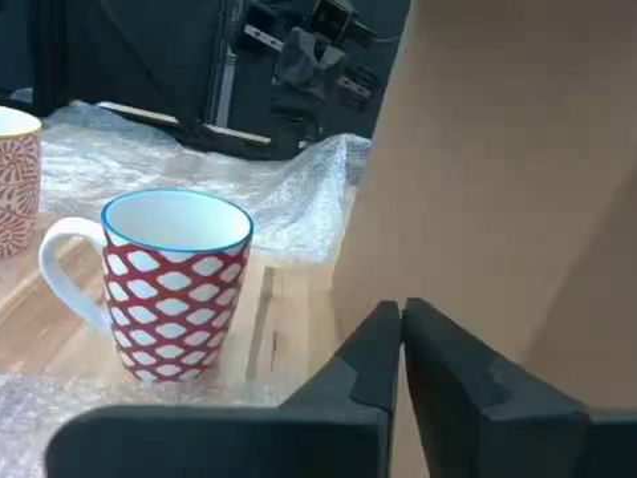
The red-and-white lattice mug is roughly 0.110 m across.
